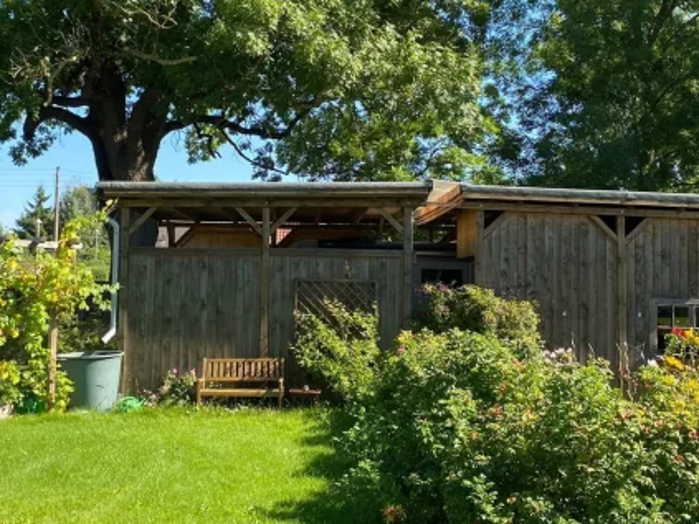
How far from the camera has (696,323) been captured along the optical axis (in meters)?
12.3

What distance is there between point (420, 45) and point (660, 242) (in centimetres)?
884

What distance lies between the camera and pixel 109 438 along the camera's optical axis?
8622 millimetres

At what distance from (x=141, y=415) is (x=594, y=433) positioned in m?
7.22

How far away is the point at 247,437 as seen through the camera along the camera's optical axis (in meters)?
8.88

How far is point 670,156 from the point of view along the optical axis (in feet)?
72.5

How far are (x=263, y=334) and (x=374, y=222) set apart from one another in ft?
11.8

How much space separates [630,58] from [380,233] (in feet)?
35.4

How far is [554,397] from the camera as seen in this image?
192 inches

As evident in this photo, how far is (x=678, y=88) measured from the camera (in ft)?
70.6

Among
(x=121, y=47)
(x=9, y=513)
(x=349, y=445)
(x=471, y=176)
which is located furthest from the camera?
(x=471, y=176)

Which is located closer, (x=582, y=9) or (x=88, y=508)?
(x=88, y=508)

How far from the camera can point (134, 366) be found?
38.0ft

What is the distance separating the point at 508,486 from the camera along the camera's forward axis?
4858 millimetres

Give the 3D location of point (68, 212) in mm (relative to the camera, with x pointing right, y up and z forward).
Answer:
(-18833, 3351, 53827)

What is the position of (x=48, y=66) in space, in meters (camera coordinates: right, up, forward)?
(-5.61, 3.64, 14.84)

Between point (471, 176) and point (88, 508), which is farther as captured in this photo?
point (471, 176)

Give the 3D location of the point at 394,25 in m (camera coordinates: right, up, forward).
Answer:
(1.02, 5.46, 18.54)

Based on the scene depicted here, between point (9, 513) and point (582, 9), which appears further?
point (582, 9)

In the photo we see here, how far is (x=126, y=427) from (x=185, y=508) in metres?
3.68

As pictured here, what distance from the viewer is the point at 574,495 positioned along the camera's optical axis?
4.48 meters

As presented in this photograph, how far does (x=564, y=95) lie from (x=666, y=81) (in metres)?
2.89

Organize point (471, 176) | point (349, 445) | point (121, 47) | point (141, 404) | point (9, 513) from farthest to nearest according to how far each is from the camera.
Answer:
point (471, 176)
point (121, 47)
point (141, 404)
point (349, 445)
point (9, 513)
